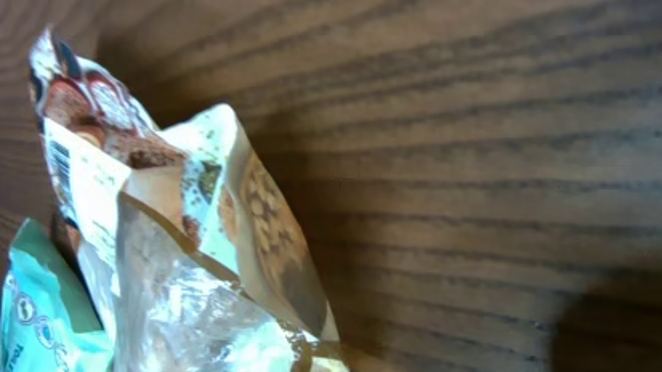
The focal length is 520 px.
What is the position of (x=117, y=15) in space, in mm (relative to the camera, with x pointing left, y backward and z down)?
(72, -189, -58)

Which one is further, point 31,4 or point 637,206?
point 31,4

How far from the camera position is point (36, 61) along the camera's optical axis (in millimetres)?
172

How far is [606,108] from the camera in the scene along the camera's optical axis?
0.086 meters

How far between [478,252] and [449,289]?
12 millimetres

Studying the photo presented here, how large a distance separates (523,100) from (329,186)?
2.12 inches

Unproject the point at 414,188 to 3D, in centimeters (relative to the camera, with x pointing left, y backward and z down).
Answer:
(-1.9, -11.4, 0.1)

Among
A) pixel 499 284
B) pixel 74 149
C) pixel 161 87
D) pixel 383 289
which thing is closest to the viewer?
pixel 499 284

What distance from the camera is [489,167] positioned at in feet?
0.333

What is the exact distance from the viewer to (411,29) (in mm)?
110

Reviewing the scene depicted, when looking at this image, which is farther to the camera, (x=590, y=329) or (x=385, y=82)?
(x=385, y=82)

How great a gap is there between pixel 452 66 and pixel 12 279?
0.228 metres

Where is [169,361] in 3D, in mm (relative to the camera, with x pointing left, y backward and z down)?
(44, -144, 48)

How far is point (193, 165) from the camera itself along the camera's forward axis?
12.7cm

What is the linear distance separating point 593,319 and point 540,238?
0.059ft

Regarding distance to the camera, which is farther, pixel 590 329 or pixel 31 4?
pixel 31 4

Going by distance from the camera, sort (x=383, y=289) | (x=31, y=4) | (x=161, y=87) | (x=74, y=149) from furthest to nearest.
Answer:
(x=31, y=4), (x=161, y=87), (x=74, y=149), (x=383, y=289)

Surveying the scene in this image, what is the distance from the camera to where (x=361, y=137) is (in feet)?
0.403

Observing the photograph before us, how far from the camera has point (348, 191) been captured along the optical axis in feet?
0.420

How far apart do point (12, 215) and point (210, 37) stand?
20.7 cm

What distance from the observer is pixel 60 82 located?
164mm

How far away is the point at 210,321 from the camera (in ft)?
0.429

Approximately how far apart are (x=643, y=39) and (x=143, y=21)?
0.151 m
